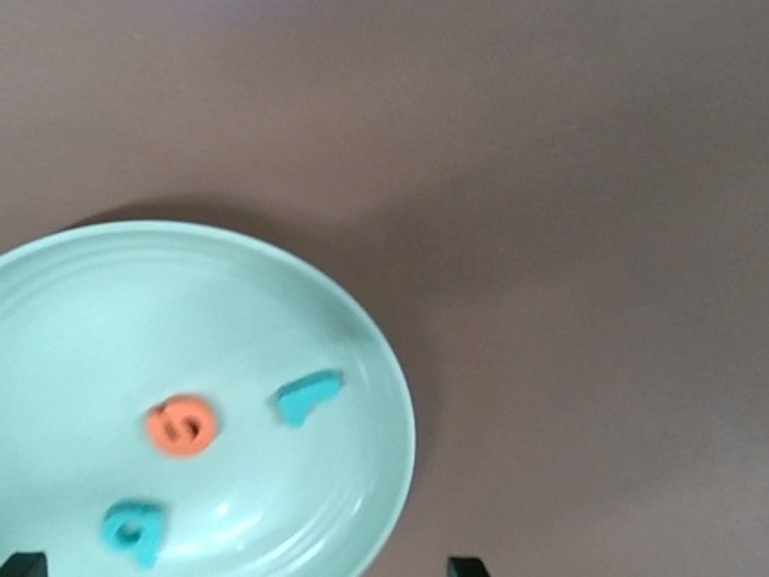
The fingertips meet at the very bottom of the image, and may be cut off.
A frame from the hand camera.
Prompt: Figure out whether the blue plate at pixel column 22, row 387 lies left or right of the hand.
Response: Left.

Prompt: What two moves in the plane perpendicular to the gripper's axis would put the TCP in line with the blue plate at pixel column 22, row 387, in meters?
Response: Left 0.092m, up 0.025m.

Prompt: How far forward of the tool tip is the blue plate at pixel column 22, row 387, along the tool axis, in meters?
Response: 0.096m.

